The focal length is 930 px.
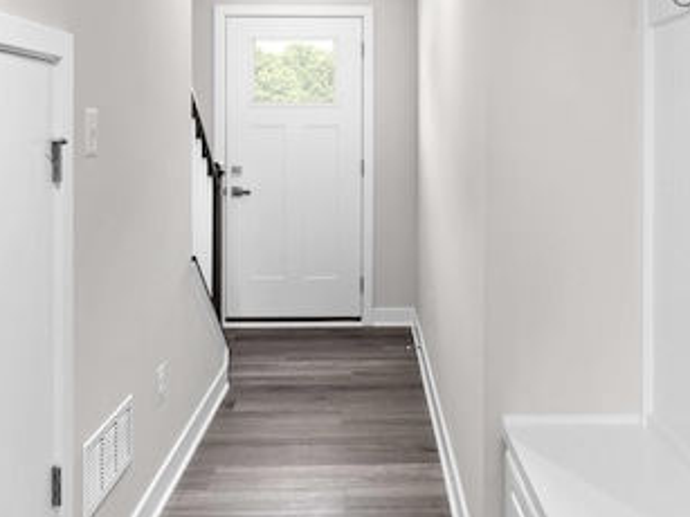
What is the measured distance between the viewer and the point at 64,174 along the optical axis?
227 centimetres

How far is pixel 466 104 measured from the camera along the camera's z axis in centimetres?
307

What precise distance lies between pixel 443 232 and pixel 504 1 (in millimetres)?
1801

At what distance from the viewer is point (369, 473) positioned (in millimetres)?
3790

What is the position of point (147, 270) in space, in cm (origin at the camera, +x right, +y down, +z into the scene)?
(-67, 4, 319)

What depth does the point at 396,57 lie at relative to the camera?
664cm

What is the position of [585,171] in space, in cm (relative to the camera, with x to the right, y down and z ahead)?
(66, -24, 253)

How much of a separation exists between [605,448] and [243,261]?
181 inches

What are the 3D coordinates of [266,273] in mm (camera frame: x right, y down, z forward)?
(-568, 106, 6782)

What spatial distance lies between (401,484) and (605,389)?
129 centimetres

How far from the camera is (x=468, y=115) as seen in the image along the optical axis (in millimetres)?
2992

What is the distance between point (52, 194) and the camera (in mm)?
2224

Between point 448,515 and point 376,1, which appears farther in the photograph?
point 376,1

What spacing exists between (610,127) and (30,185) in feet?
4.91

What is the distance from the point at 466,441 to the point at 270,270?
3.88 m

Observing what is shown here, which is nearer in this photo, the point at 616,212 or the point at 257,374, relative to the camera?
the point at 616,212

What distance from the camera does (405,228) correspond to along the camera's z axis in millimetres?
6746

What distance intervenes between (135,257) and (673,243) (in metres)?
1.65

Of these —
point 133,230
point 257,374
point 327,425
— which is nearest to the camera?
point 133,230

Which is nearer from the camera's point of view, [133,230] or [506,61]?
[506,61]

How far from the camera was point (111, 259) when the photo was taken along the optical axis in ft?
8.92

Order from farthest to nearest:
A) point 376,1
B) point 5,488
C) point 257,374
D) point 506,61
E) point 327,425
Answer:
point 376,1, point 257,374, point 327,425, point 506,61, point 5,488

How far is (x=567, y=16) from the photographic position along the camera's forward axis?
8.19 ft
